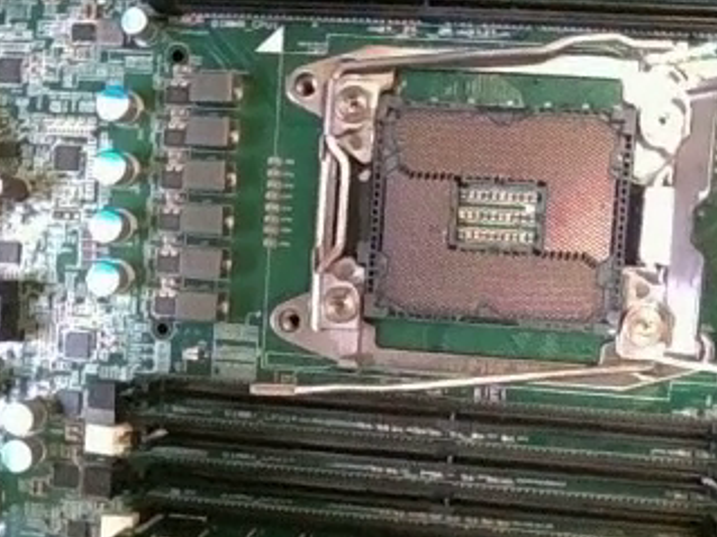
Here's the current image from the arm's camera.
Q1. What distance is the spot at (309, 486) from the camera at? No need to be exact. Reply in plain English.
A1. The spot at (309, 486) sits 21 cm from the camera.

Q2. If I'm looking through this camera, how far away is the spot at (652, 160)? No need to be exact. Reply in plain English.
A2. The spot at (652, 160) is at a depth of 20 cm.

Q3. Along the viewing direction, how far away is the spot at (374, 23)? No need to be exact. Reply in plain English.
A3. Seen from the camera, the spot at (374, 23) lies at a depth of 21 cm.

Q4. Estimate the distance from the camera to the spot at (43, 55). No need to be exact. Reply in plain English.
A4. The camera sees the spot at (43, 55) at a depth of 22 cm.

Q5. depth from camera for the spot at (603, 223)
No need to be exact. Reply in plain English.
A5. The photo places the spot at (603, 223) at a depth of 20 cm.

